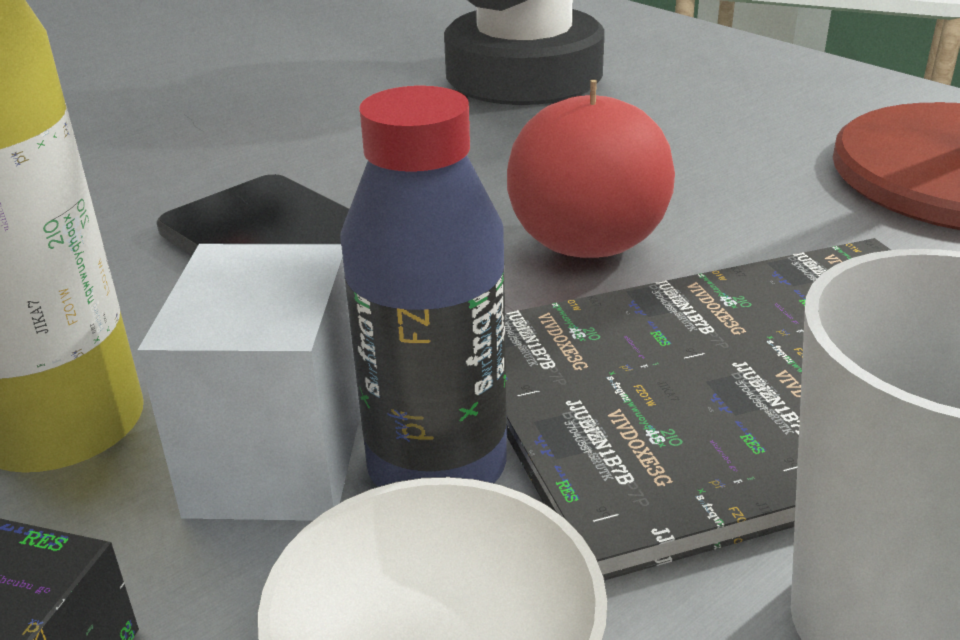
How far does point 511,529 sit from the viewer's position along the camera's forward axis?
29.5cm

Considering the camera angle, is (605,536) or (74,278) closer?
(605,536)

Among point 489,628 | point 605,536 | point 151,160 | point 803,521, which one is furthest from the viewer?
point 151,160

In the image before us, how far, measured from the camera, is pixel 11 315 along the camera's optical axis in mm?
310

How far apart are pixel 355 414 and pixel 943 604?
0.197 m

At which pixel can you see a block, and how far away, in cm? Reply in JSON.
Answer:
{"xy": [255, 381], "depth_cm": 29.0}

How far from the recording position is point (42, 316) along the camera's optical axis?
315 millimetres

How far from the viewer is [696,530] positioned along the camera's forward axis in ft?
0.978

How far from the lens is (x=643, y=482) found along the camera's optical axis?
31.6 centimetres

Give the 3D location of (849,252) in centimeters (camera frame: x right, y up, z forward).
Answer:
(16.1, 2.9, 43.5)

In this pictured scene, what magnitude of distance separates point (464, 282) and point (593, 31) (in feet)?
1.274

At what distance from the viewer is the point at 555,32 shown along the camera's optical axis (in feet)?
2.022

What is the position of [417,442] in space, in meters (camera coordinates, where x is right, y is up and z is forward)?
(-0.019, -0.038, 0.309)

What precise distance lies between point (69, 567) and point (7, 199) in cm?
11.0

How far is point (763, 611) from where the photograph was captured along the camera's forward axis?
28.5cm

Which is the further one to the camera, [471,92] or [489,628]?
[471,92]

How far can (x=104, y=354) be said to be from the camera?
339mm

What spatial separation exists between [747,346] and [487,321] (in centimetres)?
12.9
